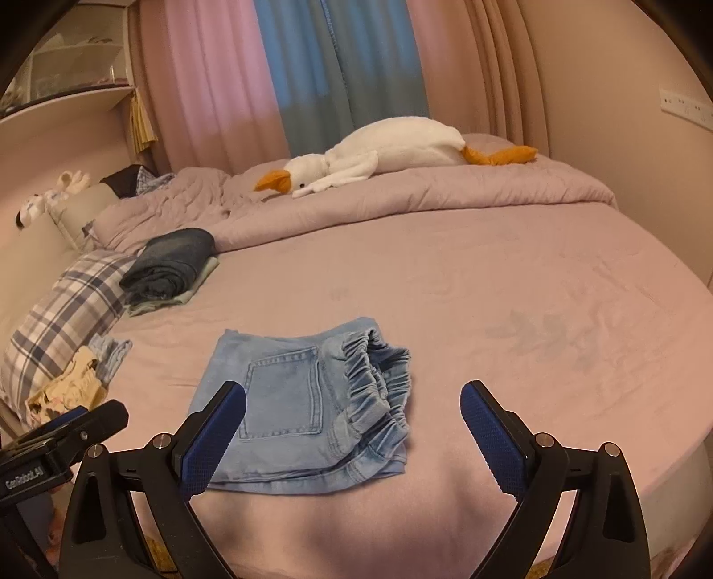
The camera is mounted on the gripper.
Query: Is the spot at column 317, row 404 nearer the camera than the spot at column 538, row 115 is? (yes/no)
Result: yes
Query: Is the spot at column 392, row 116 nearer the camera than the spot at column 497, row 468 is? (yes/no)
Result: no
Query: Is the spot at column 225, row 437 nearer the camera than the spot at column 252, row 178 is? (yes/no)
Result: yes
